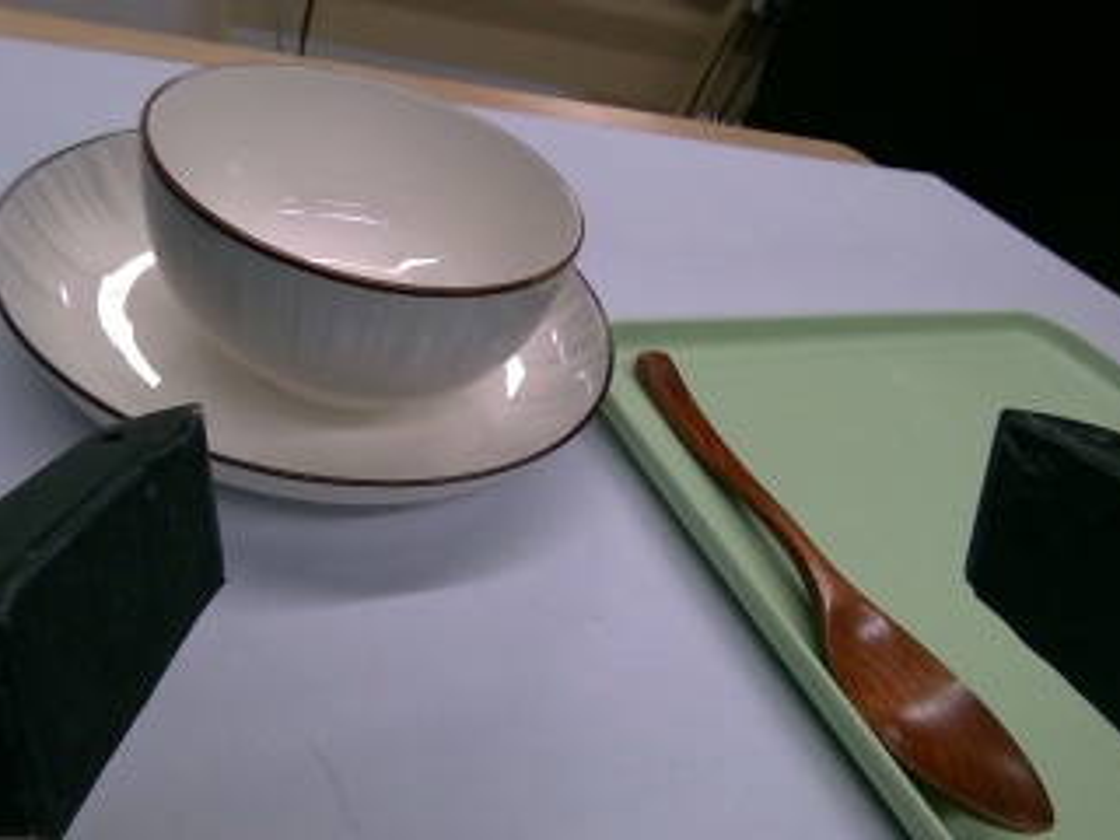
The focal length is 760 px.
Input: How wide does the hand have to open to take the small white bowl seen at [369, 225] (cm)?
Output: 10.4 cm
